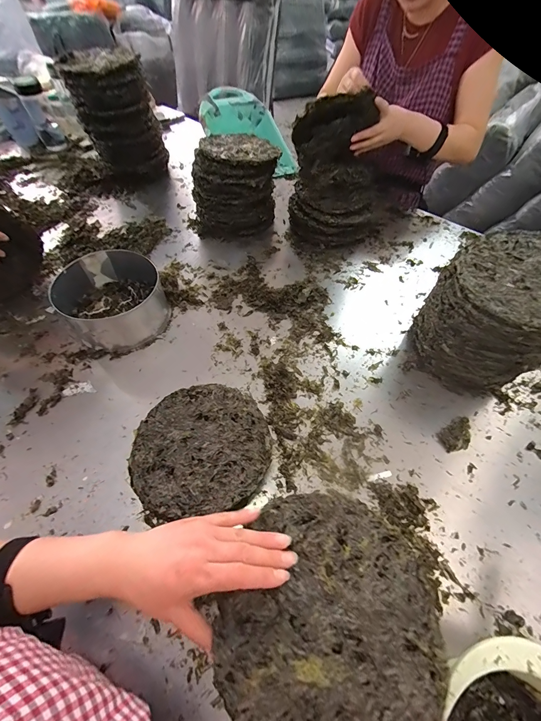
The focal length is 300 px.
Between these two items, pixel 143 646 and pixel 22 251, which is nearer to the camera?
pixel 143 646

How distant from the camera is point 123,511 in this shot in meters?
0.420

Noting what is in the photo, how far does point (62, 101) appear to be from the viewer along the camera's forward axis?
3.614 ft

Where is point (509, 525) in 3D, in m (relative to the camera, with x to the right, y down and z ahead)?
(0.338, 0.233, 0.427)

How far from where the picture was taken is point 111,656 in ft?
1.109

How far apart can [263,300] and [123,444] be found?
1.264 feet

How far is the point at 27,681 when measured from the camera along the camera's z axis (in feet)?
0.608

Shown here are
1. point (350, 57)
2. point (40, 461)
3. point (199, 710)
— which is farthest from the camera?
point (350, 57)

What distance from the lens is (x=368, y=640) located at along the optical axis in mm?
258

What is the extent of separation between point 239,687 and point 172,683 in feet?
0.468

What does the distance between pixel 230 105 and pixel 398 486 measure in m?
1.208

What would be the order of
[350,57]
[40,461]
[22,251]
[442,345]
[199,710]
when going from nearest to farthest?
[199,710], [40,461], [442,345], [22,251], [350,57]

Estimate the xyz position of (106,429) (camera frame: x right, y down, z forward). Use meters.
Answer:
(-0.264, 0.111, 0.485)

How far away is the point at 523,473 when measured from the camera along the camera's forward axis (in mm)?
469

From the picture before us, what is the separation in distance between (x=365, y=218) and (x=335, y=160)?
0.534 ft

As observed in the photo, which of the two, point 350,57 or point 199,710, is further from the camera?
point 350,57

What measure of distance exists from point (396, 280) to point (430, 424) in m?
0.366

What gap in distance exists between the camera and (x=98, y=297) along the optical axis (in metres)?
0.617

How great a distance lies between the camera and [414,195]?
3.259 feet

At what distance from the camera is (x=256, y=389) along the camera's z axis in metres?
0.540

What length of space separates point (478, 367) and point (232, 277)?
0.524 m

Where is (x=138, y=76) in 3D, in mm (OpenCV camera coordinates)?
(-343, -737, 783)

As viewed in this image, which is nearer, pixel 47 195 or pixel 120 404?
pixel 120 404
